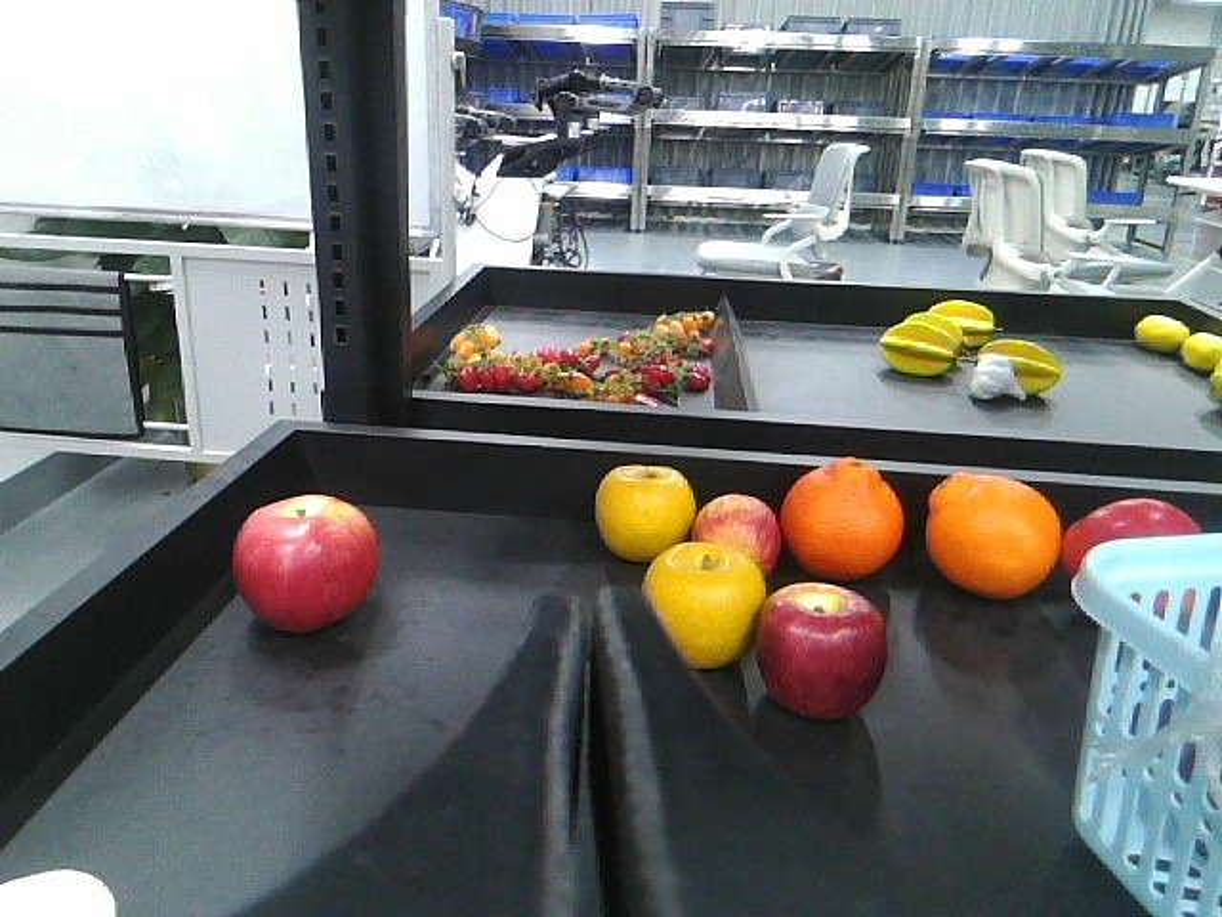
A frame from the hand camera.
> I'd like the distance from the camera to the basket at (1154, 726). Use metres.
~0.423 m
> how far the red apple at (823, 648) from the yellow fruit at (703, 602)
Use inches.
~3.2 in
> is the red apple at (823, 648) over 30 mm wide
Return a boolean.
true
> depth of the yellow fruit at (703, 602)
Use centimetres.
~60.7 cm
